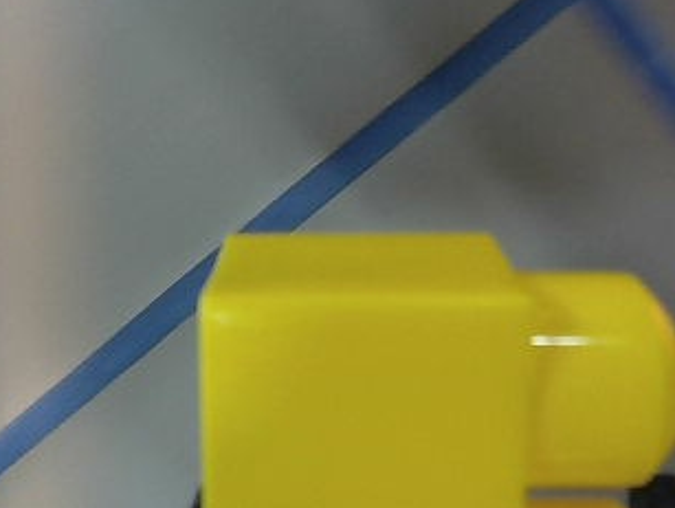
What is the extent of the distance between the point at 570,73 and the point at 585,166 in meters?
0.03

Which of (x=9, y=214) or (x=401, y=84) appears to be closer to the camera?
(x=401, y=84)

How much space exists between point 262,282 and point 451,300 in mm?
24

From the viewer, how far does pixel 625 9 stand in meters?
0.26

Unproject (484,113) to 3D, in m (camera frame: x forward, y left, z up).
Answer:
(0.267, -0.039, 0.037)

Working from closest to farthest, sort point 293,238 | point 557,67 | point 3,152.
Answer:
point 293,238, point 557,67, point 3,152

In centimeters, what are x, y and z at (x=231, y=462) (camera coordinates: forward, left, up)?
(12.8, 1.3, -2.5)

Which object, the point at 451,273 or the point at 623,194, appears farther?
the point at 623,194

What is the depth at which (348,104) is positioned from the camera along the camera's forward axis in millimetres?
272

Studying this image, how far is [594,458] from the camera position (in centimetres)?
13.7

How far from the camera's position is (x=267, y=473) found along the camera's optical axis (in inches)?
5.08

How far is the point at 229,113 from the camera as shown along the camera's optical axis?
27.7 cm

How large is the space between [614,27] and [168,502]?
18.1 centimetres

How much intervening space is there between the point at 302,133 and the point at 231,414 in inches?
6.17

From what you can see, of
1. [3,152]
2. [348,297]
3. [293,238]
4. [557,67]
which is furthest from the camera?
[3,152]

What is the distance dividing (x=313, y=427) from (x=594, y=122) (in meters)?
0.16

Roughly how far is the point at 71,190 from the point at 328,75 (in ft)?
0.26

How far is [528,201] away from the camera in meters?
0.27

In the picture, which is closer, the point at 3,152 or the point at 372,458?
the point at 372,458

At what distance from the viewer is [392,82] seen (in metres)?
0.27

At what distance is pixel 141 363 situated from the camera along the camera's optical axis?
0.29m

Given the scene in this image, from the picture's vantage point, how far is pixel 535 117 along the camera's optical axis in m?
0.27

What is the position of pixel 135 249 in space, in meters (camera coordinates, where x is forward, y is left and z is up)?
(0.288, 0.057, 0.001)
